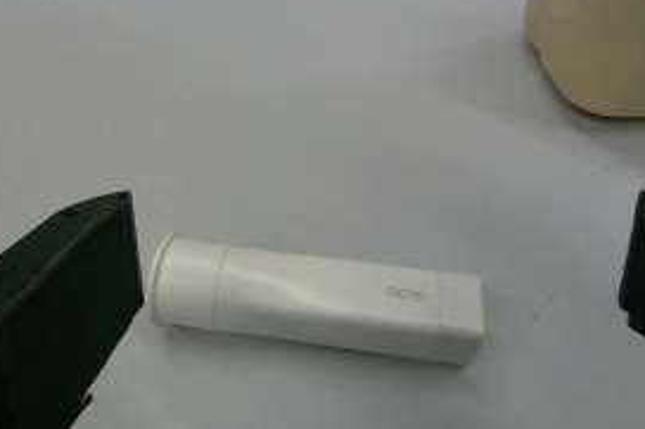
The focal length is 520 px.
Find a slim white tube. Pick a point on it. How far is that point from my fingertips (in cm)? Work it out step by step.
Where the fingertips would meet: pixel (374, 205), depth: about 11.2 cm
Slim white tube: pixel (378, 309), depth: about 13.2 cm
Ahead = object depth - fingertip depth = 13.2 - 11.2 = 2.0 cm
Right of the fingertips: about 0.3 cm
Down from the fingertips: about 2.8 cm
Straight-line distance = sqrt(ahead^2 + right^2 + down^2) = sqrt(2.0^2 + 0.3^2 + 2.8^2) = 3.5 cm
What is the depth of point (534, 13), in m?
0.231
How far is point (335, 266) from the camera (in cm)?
14.0
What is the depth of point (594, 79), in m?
0.197
